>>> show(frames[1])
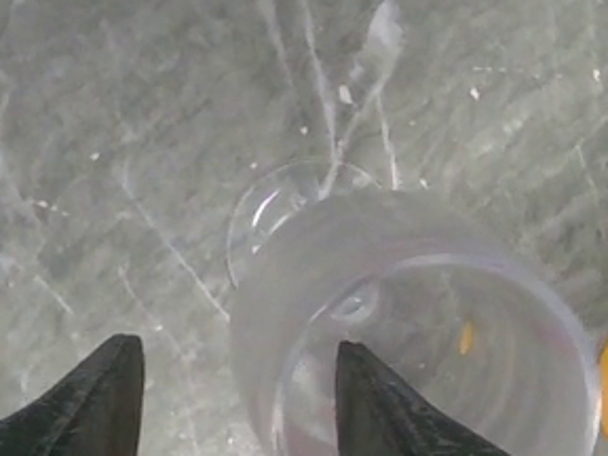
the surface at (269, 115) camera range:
12.2 inches
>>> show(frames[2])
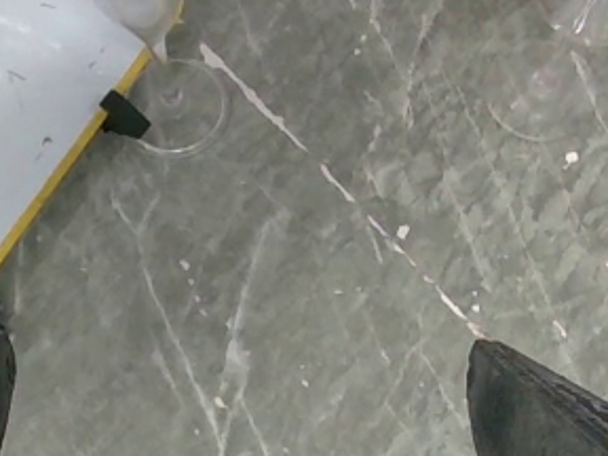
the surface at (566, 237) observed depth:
19.2 inches
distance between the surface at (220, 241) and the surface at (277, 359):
3.0 inches
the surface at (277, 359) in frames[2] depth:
18.2 inches
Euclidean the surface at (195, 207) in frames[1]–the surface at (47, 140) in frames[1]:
2.4 inches
